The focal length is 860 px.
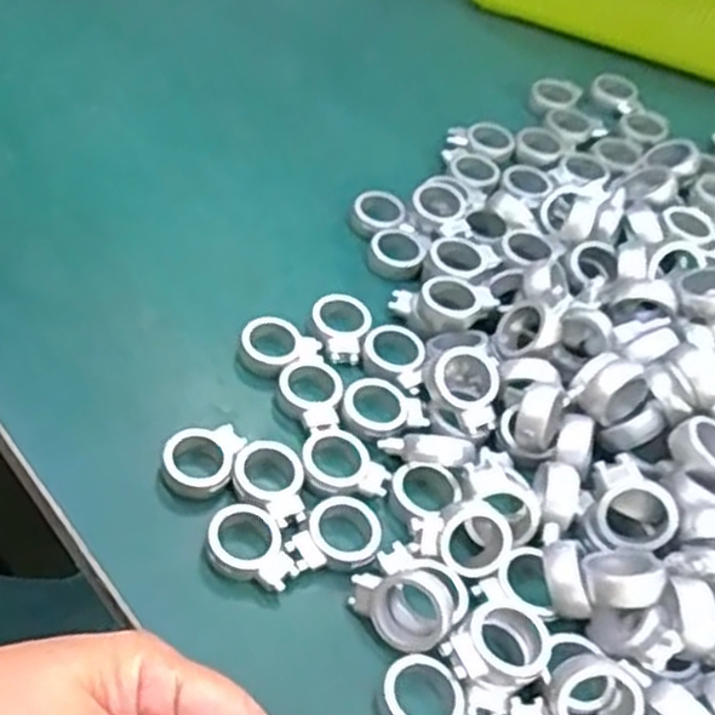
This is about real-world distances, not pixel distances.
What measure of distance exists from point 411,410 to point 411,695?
11.1cm

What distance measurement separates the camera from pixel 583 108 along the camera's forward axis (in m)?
0.527

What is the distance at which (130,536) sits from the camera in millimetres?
297

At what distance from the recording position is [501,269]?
1.337ft

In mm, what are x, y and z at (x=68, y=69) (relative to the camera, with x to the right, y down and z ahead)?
(-163, -160, 463)

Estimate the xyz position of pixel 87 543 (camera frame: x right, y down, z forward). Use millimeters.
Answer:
(-98, 67, 292)

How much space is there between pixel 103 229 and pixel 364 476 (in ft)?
0.578

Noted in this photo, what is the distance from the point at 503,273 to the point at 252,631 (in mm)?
199

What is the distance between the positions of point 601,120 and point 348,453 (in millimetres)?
281

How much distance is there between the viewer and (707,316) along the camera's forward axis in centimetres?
39.5

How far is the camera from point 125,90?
1.517 ft

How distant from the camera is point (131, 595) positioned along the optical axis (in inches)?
11.29

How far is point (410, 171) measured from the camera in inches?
18.46

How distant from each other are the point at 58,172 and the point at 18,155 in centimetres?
2.4

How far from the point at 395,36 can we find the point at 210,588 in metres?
0.392

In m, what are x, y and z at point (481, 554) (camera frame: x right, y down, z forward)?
(0.041, 0.072, 0.321)

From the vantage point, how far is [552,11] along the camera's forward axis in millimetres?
577

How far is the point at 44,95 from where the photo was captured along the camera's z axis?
0.445 meters
